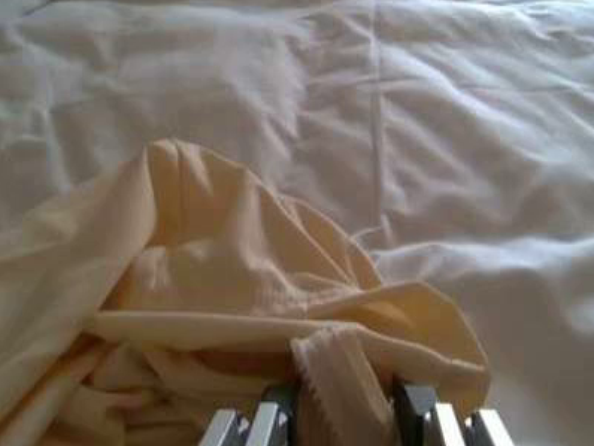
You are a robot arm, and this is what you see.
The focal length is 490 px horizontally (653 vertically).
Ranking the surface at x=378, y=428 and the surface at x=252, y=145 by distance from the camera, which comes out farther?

the surface at x=252, y=145

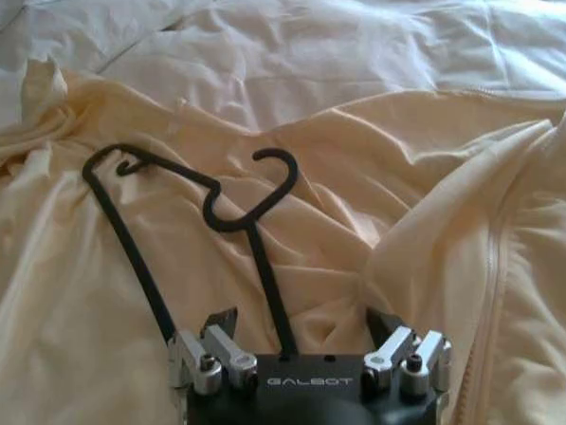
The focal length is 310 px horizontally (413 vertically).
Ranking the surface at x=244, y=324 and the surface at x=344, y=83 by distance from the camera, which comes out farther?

the surface at x=344, y=83

